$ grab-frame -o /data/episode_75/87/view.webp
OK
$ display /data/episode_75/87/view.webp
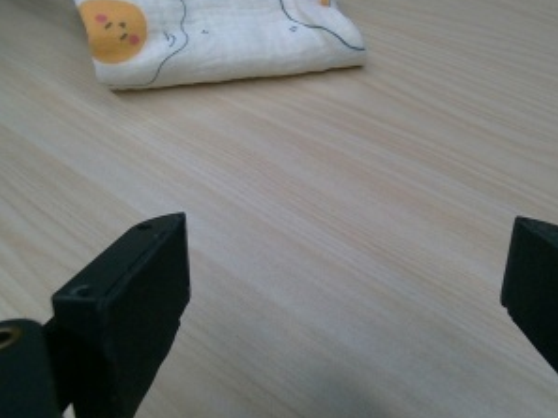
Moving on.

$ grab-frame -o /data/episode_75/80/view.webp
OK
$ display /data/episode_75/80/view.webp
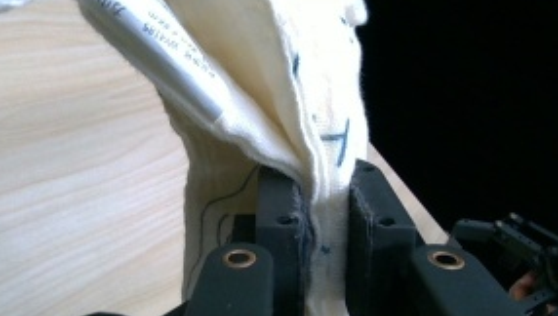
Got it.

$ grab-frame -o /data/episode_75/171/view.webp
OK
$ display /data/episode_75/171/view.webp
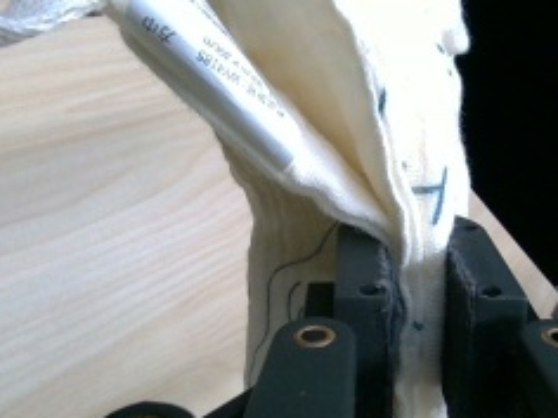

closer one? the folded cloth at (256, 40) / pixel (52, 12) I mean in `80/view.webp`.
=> Closer: the folded cloth at (256, 40)
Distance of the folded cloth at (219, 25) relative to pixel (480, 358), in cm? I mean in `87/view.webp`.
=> I get 20.4 cm.
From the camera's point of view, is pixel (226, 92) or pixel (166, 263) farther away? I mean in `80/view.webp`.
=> Pixel (166, 263), I'd say.
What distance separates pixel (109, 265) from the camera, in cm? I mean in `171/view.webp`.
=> 28.7 cm from the camera.
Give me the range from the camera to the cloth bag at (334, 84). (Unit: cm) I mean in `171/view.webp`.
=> About 9.0 cm.
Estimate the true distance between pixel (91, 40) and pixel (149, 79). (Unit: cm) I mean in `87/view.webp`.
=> It's about 3.1 cm.
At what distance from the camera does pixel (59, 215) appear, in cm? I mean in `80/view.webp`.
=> Maybe 29.0 cm.
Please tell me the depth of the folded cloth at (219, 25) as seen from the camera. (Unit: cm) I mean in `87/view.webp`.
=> 22.4 cm, roughly.
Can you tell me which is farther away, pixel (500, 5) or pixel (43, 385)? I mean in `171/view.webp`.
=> Pixel (500, 5) sits farther back.
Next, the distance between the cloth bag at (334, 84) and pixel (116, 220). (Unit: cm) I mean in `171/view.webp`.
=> 23.8 cm
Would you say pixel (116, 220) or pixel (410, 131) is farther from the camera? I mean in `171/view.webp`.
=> I'd go with pixel (116, 220).
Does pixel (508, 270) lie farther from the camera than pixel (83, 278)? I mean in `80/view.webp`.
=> yes
